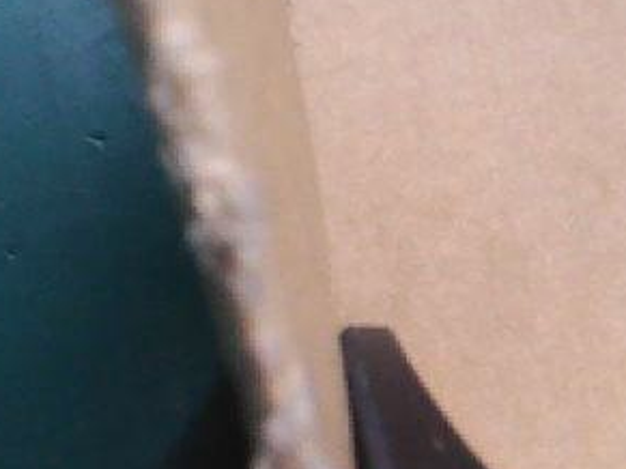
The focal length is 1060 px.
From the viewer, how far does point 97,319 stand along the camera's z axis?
212 mm

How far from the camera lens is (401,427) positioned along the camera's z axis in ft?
0.311

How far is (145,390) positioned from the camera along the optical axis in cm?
21.5

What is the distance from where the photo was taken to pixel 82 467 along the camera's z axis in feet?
0.705

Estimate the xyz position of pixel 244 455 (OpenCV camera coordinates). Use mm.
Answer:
(-6, 18, 91)

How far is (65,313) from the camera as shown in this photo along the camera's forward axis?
21.1 centimetres

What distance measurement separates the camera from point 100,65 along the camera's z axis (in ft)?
0.671

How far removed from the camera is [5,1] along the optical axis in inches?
7.90

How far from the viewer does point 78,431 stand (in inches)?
8.42

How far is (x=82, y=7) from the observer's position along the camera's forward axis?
0.664ft
